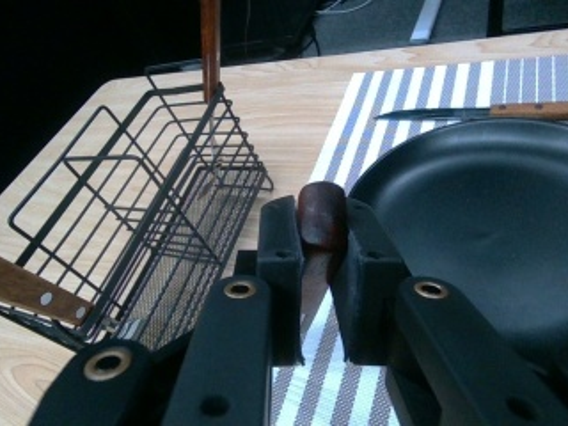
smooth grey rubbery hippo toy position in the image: smooth grey rubbery hippo toy not found
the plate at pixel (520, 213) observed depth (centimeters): 28.0
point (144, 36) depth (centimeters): 141.4
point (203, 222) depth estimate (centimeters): 38.6
